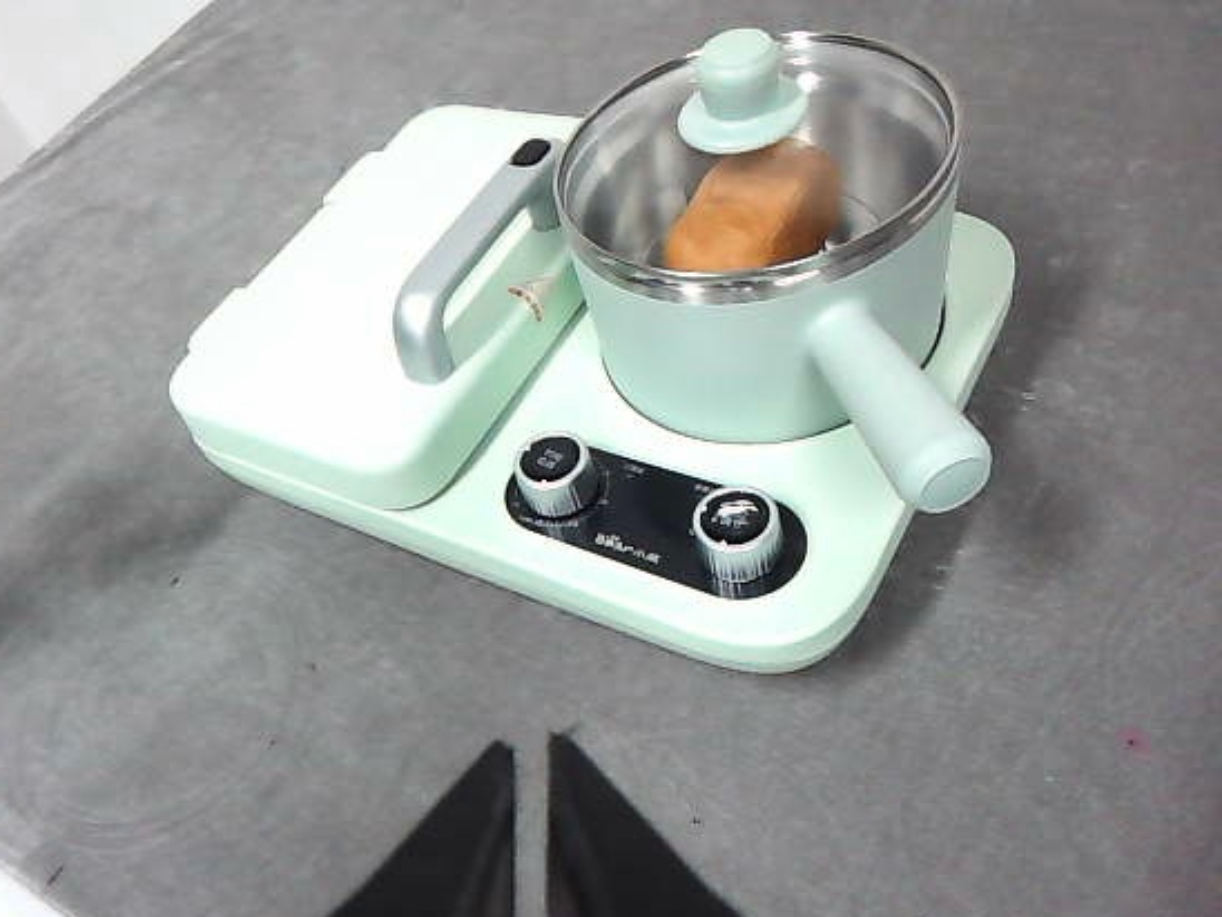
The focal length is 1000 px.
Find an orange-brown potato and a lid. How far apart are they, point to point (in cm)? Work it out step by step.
Orange-brown potato: pixel (763, 210), depth ≈ 39.1 cm
Lid: pixel (848, 94), depth ≈ 41.2 cm
Offset in the image plane ≈ 6.6 cm
Depth offset = 41.2 - 39.1 = 2.1 cm
Straight-line distance = √(offset in the image plane² + depth offset²) = √(6.6² + 2.1²) = 6.9 cm
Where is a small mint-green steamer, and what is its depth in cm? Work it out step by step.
Location: (788, 351)
Opposite edges: (585, 294), (946, 261)
Span in the image = √((946 - 585)² + (294 - 261)²) = 363 px
Actual span ≈ 14.0 cm
Depth = focal length × actual span / span in the image = 1000 × 14.0 / 363 = 38.6 cm
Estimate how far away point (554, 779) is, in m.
0.112
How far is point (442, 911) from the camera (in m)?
0.082
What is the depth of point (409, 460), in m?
0.437
